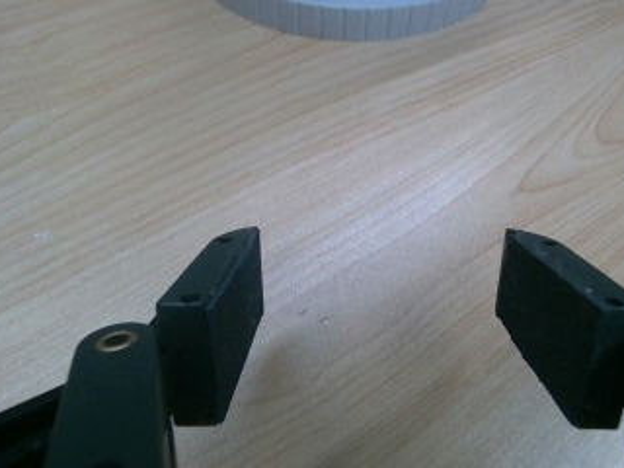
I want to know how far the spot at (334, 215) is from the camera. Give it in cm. 14.2 cm.
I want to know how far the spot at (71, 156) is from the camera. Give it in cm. 15.7 cm.
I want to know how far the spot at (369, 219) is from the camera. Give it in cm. 14.1 cm.
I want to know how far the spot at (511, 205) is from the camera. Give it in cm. 14.2 cm.
